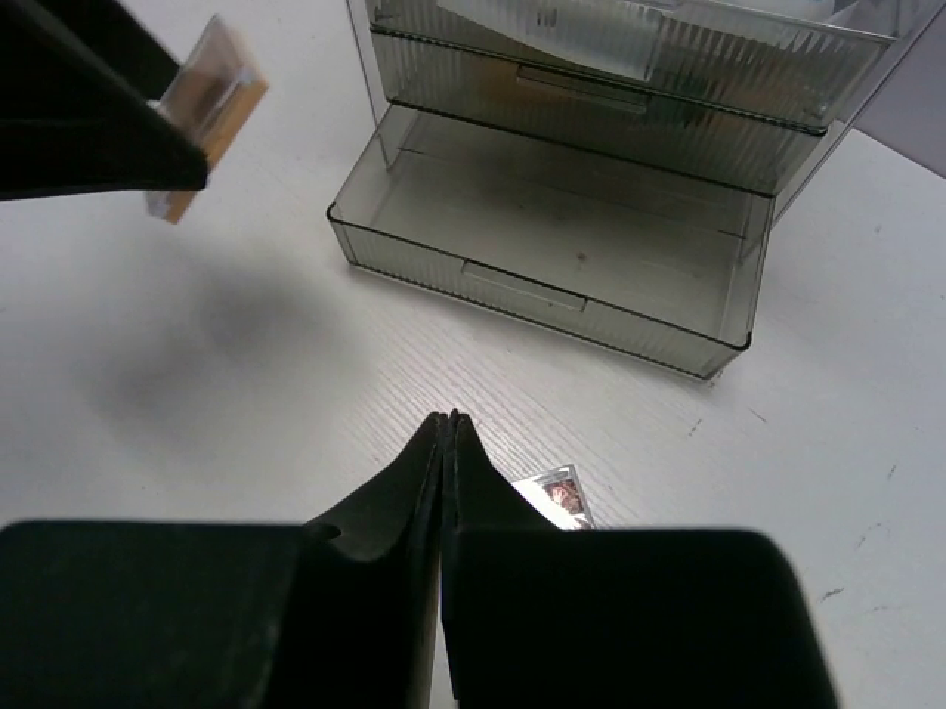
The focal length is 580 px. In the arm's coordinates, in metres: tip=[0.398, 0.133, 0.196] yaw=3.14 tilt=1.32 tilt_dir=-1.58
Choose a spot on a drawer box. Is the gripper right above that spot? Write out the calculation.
Drawer box: at (562, 206)
Where the gripper would land: (462, 533)
Error right in the picture ≈ 0.066 m
Error up in the picture ≈ 0.213 m
Picture right, in the arm's axes = (cos(yaw), sin(yaw)) = (cos(3.14), sin(3.14)) = (-1.000, 0.002)
Picture up, in the arm's axes = (-sin(yaw), cos(yaw)) = (-0.002, -1.000)
Move = error right × picture right + error up × picture up = 0.066 × (-1.000, 0.002) + 0.213 × (-0.002, -1.000) = (-0.066, -0.213) m
Target = tip + move = (0.398, 0.133) + (-0.066, -0.213) = (0.332, -0.080) m
Length of the move = √((-0.066)² + (-0.213)²) = 0.223 m
Lined up (within 0.02 m)? 0.223 ≥ 0.02, so no
